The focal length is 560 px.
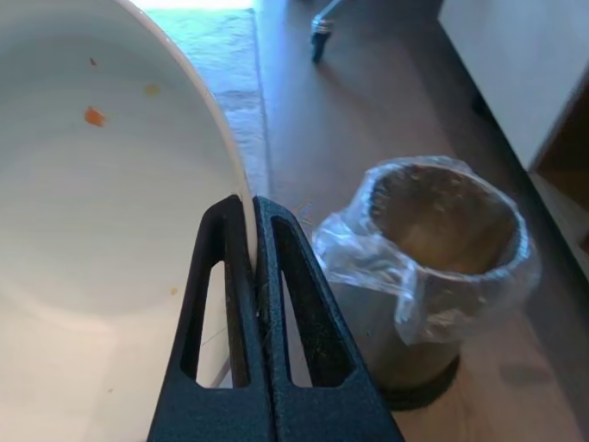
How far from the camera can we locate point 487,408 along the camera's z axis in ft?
2.842

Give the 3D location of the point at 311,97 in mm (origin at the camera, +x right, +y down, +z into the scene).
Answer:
(34, -296, 1361)

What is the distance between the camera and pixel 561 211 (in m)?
1.075

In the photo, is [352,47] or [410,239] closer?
[410,239]

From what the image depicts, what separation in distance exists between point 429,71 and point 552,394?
0.864 meters

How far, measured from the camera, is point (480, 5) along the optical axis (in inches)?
51.65

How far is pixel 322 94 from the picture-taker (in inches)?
54.14

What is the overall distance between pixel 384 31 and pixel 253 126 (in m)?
0.555

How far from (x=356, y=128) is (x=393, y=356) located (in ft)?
2.097

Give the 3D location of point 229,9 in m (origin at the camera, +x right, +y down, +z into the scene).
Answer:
(-0.194, -0.614, 1.613)

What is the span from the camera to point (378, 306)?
0.736 m

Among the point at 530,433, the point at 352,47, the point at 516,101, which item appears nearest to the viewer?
the point at 530,433

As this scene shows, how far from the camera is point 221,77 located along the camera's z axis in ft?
4.521

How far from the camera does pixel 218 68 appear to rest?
1409mm

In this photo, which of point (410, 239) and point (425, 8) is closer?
point (410, 239)

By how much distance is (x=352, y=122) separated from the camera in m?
1.313

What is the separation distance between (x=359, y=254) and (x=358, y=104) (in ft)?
2.404

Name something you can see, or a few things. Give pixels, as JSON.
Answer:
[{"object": "trash bin", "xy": [430, 267]}]
